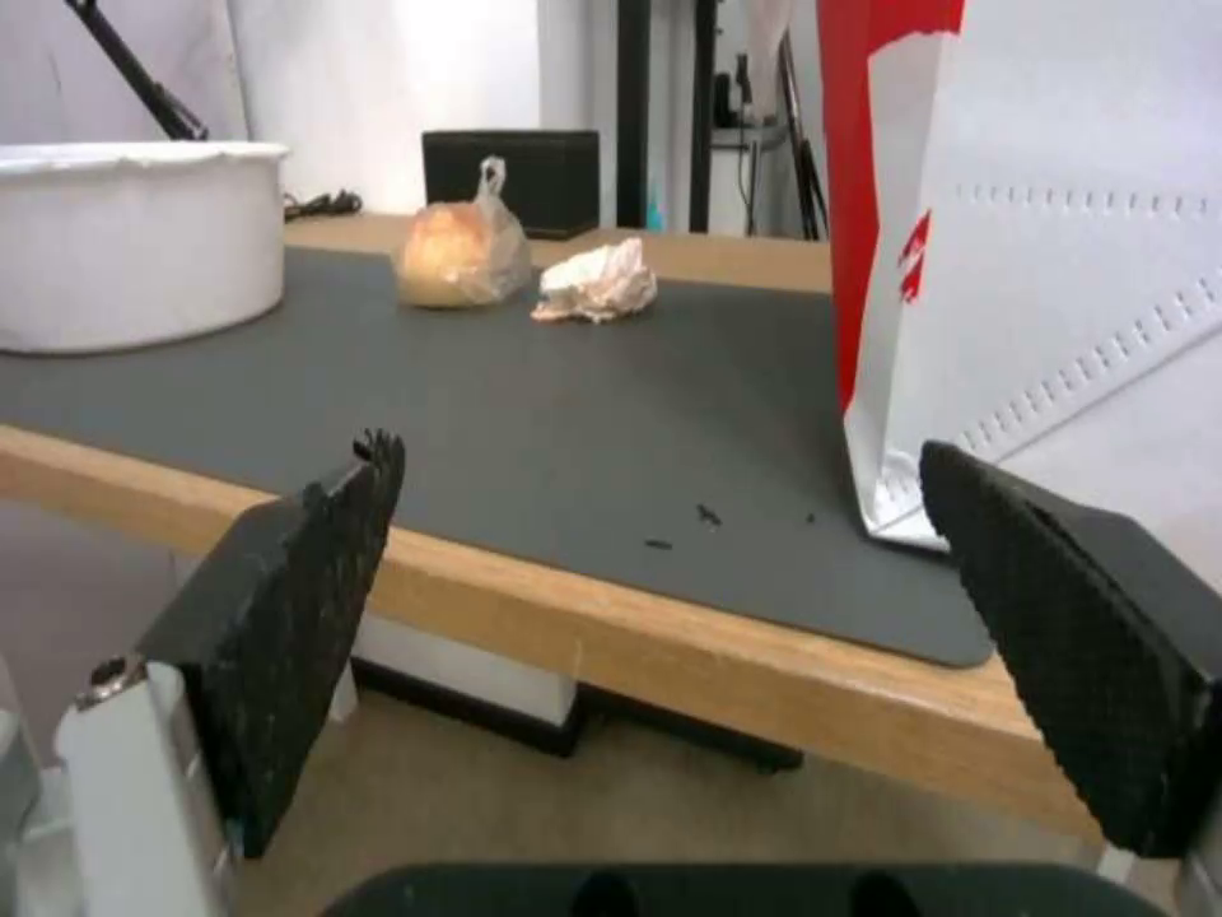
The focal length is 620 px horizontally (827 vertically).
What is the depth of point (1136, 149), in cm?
17.2
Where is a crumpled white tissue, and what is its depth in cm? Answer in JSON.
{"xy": [596, 283], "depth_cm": 46.5}
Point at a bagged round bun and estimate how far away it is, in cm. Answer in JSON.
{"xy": [457, 252], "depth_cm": 48.2}
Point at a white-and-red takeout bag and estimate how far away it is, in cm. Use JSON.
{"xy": [1057, 256], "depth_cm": 18.7}
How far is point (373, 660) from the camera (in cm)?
131.6
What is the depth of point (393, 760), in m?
1.144
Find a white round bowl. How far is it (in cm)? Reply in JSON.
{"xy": [134, 236], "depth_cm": 38.8}
